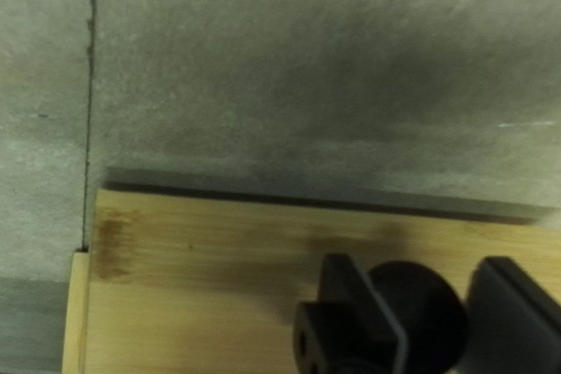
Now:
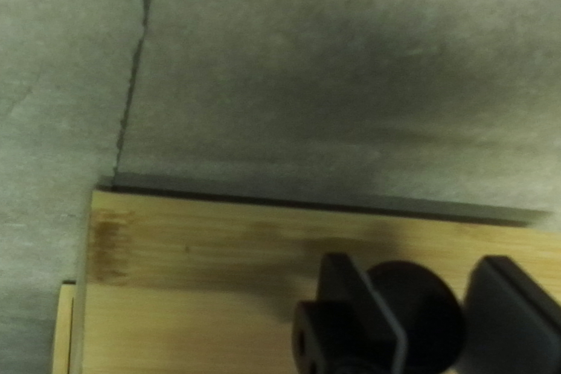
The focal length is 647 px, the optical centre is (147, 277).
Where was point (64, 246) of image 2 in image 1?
[44, 170]
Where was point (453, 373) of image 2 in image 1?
moved
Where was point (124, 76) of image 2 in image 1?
out of view
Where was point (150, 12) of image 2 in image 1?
out of view
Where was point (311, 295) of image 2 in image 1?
moved
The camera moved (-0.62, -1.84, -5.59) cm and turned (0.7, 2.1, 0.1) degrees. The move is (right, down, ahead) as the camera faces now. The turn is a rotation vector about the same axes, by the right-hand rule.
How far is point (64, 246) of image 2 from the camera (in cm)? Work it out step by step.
In image 1: (44, 170)
Lens distortion: small
Corrected for the turn = (44, 170) rotated by (-0.7, -2.1, -0.1) degrees = (20, 178)
Parallax in y = 178 - 246 = -68 px
Pixels from centre = 178 - 277 = -99 px
Depth = (focal length * move down - pixels from centre * move ahead) / parallax = (647 * (-1.84) - (-99) * (-5.59)) / (-68) = (-1190.48 - 553.41) / (-68) = -1743.89 / (-68) = 25.6 cm
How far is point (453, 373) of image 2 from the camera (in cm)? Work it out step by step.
In image 1: it moved, so can't triangulate
Depth by eye ~ 18.5 cm
